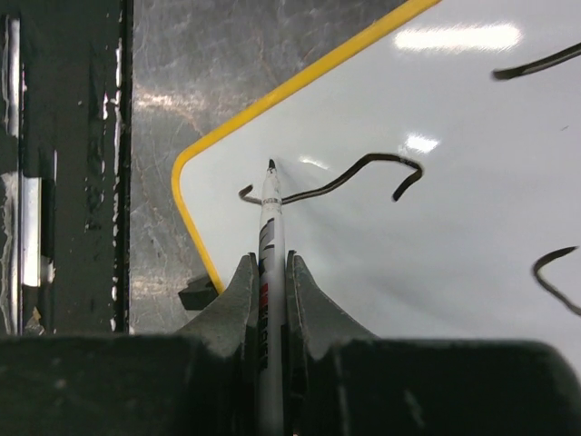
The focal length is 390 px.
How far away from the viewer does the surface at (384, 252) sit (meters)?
In this image, the depth of the surface at (384, 252) is roughly 0.171 m.
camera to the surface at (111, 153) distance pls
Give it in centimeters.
The range from the camera to the surface at (111, 153) is 25.1 cm.
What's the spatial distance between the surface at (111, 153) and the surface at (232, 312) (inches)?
The straight-line distance between the surface at (111, 153) and the surface at (232, 312) is 8.0 in.
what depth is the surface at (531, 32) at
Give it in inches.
The estimated depth of the surface at (531, 32) from the camera is 4.8 in.
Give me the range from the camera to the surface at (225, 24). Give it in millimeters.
Relative to the camera, the surface at (225, 24) sits at a depth of 256 mm.
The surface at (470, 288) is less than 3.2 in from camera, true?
nope
